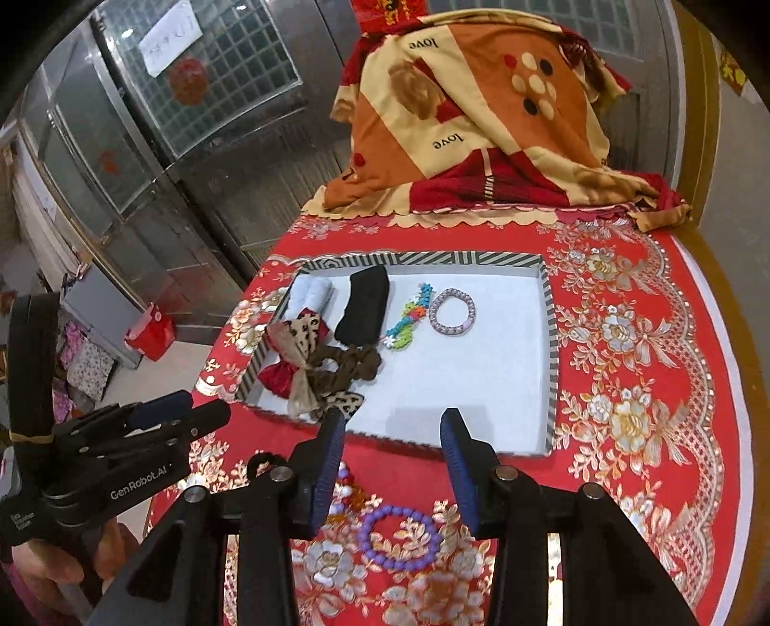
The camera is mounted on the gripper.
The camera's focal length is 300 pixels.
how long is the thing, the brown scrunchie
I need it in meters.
0.077 m
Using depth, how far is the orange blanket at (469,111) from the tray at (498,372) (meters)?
0.465 m
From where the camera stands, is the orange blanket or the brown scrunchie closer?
the brown scrunchie
